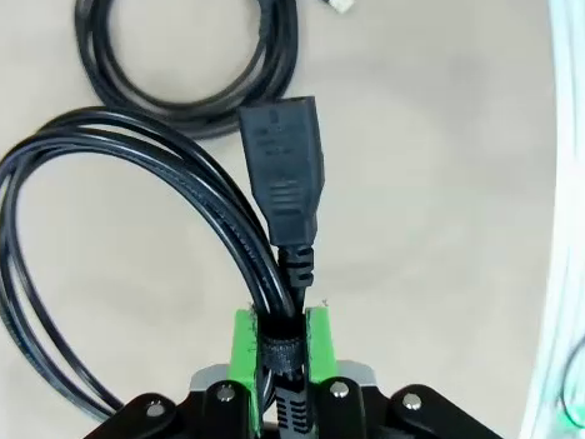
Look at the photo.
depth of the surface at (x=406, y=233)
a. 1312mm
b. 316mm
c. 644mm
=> b. 316mm
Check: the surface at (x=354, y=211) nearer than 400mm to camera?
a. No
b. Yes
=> b. Yes
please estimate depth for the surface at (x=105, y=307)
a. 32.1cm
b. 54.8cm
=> a. 32.1cm
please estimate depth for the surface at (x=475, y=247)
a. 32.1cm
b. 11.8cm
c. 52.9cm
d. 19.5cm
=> a. 32.1cm
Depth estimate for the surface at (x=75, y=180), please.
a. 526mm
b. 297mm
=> b. 297mm
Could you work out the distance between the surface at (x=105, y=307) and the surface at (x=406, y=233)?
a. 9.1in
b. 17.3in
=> a. 9.1in
